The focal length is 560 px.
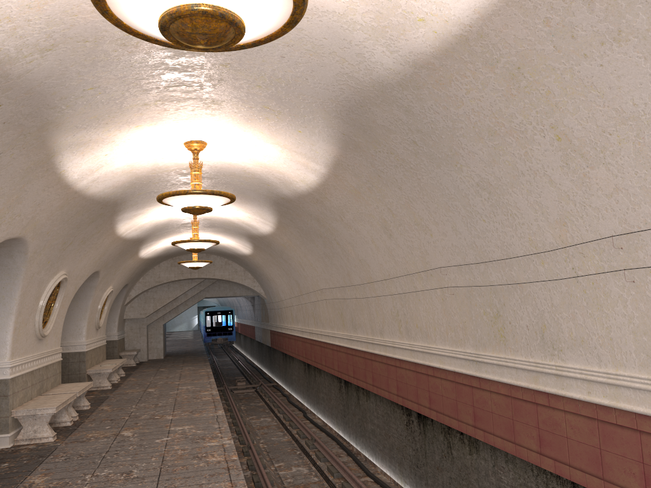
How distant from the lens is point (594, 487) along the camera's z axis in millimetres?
4300

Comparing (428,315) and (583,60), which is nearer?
(583,60)

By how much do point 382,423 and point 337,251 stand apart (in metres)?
3.02

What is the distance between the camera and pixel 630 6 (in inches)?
109

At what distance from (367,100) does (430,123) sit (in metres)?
0.64

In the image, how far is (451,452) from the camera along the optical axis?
22.8 feet

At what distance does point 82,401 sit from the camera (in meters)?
11.2

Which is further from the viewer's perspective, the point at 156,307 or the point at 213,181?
the point at 156,307

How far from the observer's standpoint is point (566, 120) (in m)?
3.63

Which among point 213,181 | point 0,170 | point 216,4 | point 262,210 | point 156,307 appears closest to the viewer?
point 216,4

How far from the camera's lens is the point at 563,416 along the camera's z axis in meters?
4.64

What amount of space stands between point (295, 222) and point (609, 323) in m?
7.12

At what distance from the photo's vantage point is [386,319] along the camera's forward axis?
28.8ft

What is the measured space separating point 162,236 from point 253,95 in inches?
398

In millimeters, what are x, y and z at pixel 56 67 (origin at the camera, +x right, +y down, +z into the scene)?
(-2109, -1387, 4416)

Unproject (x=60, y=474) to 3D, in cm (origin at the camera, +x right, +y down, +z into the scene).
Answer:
(-310, 269, 658)

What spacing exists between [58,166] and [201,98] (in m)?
1.90

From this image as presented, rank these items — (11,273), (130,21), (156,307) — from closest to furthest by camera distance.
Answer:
(130,21), (11,273), (156,307)

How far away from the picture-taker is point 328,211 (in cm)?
868

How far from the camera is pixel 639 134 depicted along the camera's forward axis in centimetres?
324

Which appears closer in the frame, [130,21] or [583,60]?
[130,21]

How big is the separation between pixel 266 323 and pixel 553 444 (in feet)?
62.6

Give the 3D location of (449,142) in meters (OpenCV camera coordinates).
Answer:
(1.06, -0.87, 4.82)
